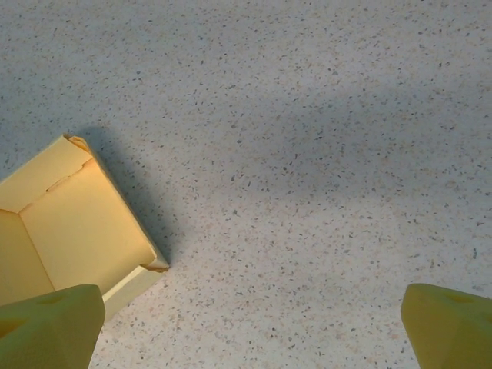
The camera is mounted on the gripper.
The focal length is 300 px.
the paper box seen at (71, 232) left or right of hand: Left
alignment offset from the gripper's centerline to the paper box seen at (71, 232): 17.2 cm left, then 9.4 cm down
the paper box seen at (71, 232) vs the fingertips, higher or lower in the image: Higher
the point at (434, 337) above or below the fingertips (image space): Below
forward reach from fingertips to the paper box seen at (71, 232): 17.0 cm
